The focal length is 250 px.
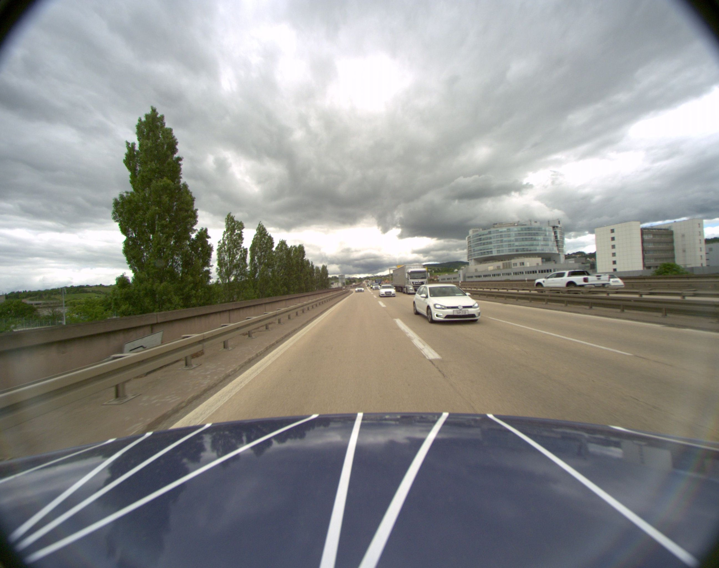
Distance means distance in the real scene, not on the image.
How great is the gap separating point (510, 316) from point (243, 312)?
1097 centimetres

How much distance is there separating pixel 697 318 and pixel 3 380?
1577 cm

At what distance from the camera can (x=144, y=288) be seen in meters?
17.6

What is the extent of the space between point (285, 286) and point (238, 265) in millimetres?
19355

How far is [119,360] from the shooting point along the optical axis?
435cm

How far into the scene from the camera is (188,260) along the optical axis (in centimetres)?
2006

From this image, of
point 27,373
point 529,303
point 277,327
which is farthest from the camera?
point 529,303

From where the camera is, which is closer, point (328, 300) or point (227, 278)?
point (328, 300)

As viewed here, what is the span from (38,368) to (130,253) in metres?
20.2

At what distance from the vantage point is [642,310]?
9.60 metres

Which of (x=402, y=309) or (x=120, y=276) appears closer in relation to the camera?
(x=402, y=309)

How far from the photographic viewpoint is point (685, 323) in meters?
7.72

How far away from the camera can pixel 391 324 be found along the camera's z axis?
994 cm

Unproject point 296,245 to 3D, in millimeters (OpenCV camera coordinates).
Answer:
(-15459, -9929, 61021)

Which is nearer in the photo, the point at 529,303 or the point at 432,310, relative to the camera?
the point at 432,310

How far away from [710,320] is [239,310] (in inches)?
582

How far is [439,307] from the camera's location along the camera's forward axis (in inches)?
403

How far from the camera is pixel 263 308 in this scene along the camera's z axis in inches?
429

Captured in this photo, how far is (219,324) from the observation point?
7570mm

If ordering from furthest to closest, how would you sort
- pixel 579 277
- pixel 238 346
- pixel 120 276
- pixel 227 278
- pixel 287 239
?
pixel 287 239 > pixel 227 278 > pixel 120 276 > pixel 579 277 > pixel 238 346

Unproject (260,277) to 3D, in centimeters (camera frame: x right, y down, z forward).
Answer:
(-1622, -150, 4073)

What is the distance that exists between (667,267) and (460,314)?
6976 cm

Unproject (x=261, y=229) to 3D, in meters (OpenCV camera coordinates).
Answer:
(-16.18, -9.24, 40.91)
